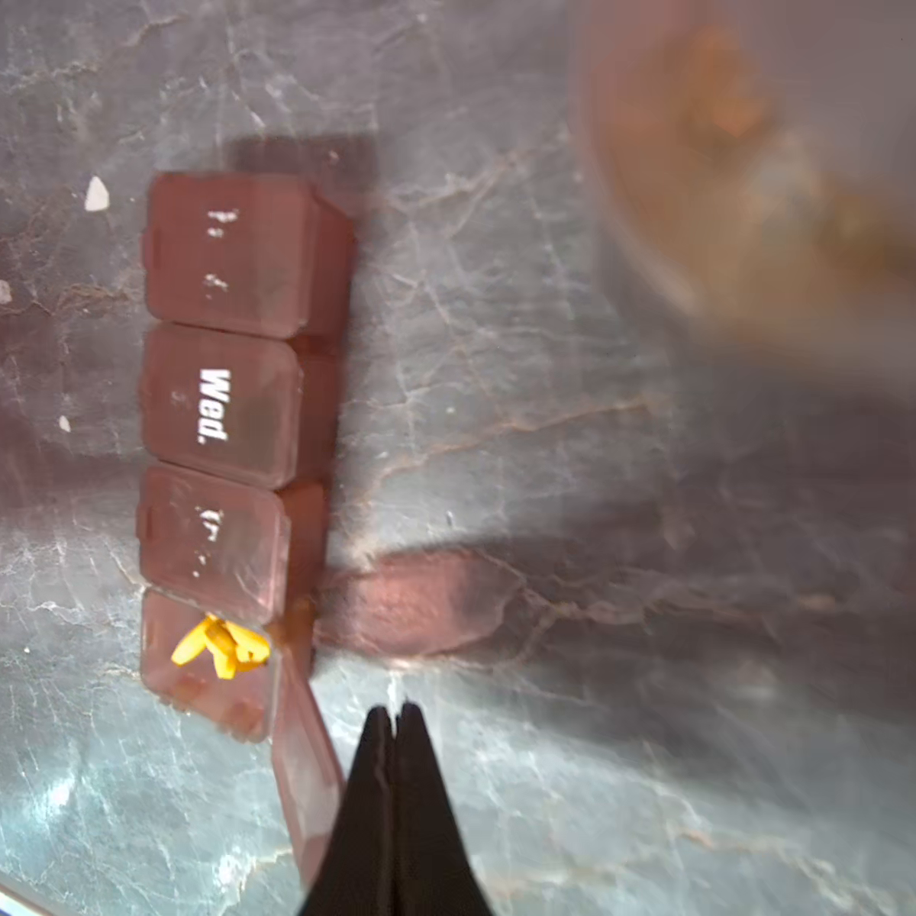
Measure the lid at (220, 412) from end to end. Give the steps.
Actual size: about 2.8 cm
Edges: (211, 473), (232, 335)
Size in the image = sqrt((232 - 211)^2 + (473 - 335)^2) = 140 px
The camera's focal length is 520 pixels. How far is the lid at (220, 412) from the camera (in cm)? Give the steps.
Distance from the camera = focal length * actual size / size in the image = 520 * 2.8 / 140 = 10.4 cm
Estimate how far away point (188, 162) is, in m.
0.129
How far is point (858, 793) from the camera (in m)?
0.094
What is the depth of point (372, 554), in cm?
12.5
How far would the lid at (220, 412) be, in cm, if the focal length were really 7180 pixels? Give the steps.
Distance from the camera = focal length * actual size / size in the image = 7180 * 2.8 / 140 = 143.6 cm
